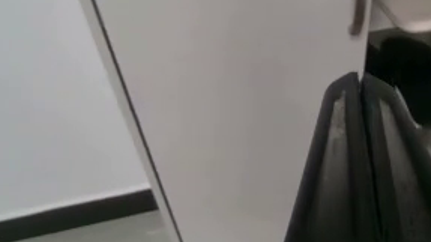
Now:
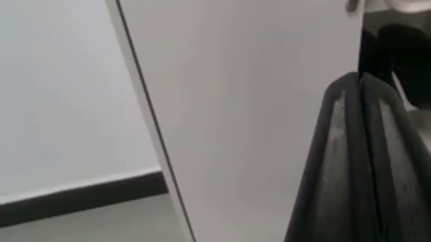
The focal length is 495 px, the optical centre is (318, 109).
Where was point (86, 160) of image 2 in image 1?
[79, 177]
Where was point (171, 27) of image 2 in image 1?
[162, 54]
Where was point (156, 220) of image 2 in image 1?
[149, 239]
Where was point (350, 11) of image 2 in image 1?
[354, 34]
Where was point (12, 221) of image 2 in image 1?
[3, 240]
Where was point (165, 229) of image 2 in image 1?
out of view
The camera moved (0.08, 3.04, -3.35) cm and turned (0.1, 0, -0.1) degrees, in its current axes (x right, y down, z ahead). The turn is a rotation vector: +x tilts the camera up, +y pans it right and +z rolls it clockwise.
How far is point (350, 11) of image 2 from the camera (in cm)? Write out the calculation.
Same point in image 1: (354, 34)
Lens distortion: small
Corrected for the turn = (354, 34) rotated by (-0.1, 0, 0.1) degrees = (354, 35)
Parallax in y = 35 - 11 = 24 px
Pixels from centre = 35 - 109 = -74 px
Depth = (focal length * move down - pixels from centre * move ahead) / parallax = (495 * 3.04 - (-74) * (-3.35)) / 24 = (1504.8 - 247.9) / 24 = 1256.9 / 24 = 52.4 cm
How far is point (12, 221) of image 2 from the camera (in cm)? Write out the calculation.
Same point in image 1: (3, 240)
Lens distortion: small
Corrected for the turn = (3, 240) rotated by (-0.1, 0, 0.1) degrees = (3, 240)
Parallax in y = 240 - 221 = 19 px
Pixels from centre = 240 - 109 = 131 px
Depth = (focal length * move down - pixels from centre * move ahead) / parallax = (495 * 3.04 - 131 * (-3.35)) / 19 = (1504.8 - (-438.85)) / 19 = 1943.65 / 19 = 102.3 cm
